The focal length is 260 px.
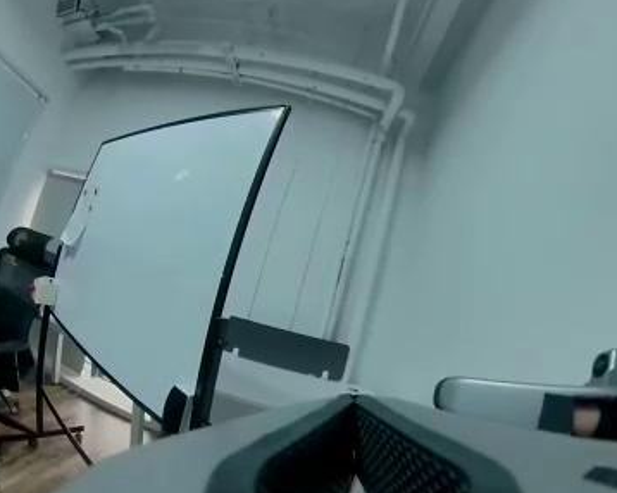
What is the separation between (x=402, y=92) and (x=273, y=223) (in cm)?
128.6

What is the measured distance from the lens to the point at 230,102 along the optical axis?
6.808 feet

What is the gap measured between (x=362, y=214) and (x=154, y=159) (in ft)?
4.344

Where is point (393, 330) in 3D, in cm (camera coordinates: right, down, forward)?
(57.0, 56.9, 163.7)

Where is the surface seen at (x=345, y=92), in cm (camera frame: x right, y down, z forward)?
(24.6, -115.9, 179.4)

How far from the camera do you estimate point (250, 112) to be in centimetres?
70.1

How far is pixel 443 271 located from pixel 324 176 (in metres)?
1.119

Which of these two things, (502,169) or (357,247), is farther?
(357,247)

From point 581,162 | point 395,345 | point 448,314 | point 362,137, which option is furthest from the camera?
point 362,137

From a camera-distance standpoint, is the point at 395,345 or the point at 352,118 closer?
the point at 395,345

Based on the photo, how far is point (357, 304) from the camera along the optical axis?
5.465 ft

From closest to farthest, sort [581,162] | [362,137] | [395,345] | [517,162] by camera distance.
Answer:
[581,162], [517,162], [395,345], [362,137]

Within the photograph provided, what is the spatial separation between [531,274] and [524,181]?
0.362 meters

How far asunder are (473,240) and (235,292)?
4.829ft

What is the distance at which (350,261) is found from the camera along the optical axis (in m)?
1.749

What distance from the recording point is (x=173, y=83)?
215.2cm

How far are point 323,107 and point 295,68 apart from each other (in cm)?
38.5

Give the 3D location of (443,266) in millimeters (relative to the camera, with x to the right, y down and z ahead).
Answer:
(685, 96, 1204)

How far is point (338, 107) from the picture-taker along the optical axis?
6.711 feet

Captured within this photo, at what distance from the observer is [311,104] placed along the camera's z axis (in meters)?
2.056

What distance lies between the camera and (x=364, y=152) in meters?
1.946

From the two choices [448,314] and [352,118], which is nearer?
[448,314]

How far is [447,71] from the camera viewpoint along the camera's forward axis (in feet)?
5.975
